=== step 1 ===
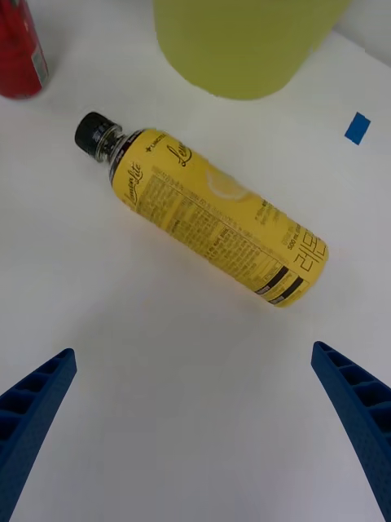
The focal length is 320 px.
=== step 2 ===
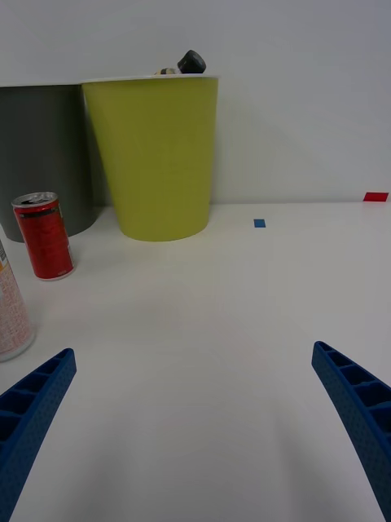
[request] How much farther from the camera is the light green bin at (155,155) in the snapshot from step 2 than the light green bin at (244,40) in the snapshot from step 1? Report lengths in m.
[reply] 0.191 m
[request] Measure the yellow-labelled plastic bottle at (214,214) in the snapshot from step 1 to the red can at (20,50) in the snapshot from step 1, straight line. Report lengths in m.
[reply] about 0.187 m
